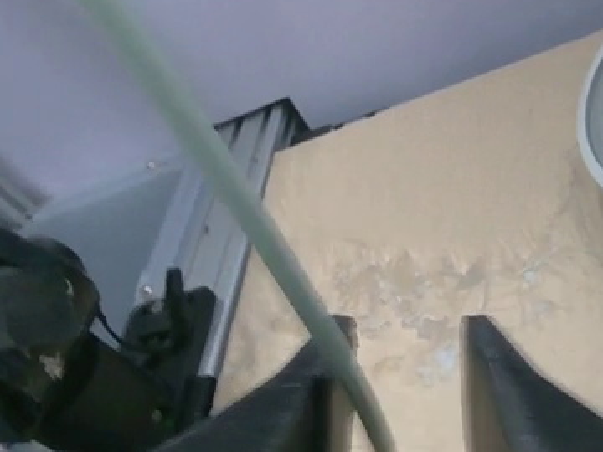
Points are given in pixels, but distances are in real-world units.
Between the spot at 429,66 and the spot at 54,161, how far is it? About 36.9 cm, straight-line.
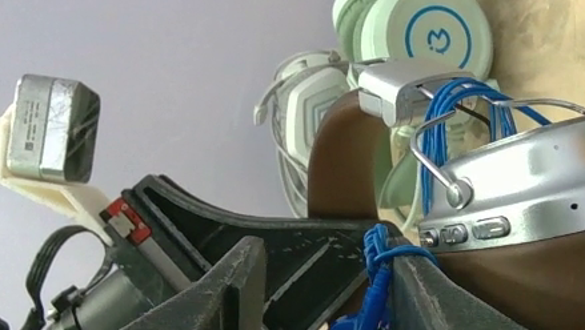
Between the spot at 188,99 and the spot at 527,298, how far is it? About 63.6 cm, straight-line.
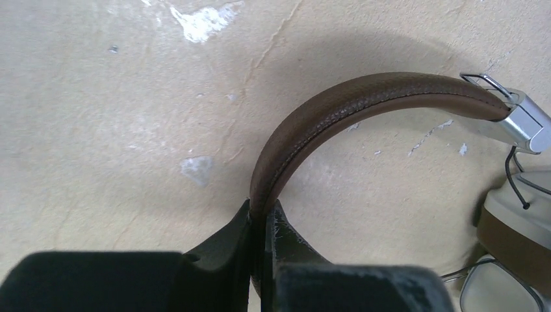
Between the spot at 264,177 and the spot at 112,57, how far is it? About 8.6 cm, straight-line.
